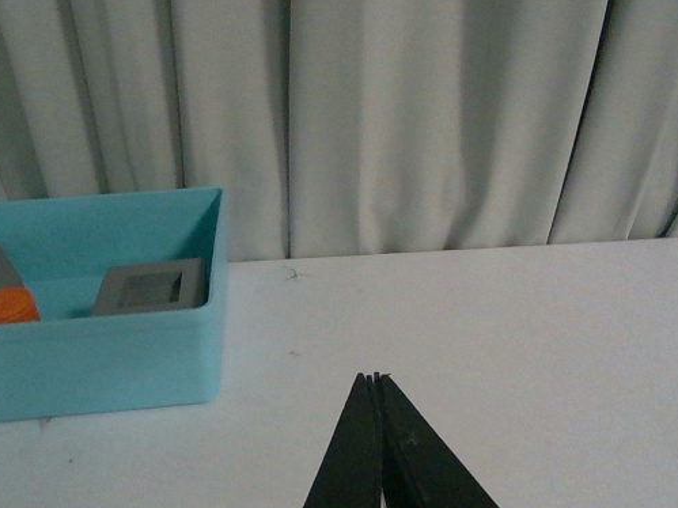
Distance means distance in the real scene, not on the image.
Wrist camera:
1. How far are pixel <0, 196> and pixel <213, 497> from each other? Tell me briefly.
Approximately 43.3 cm.
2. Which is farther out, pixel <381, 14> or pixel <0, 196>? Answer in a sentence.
The farther one is pixel <0, 196>.
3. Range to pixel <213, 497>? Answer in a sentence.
The camera is 38.2 cm from pixel <213, 497>.
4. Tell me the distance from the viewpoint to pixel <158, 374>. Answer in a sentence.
It's about 42.7 cm away.
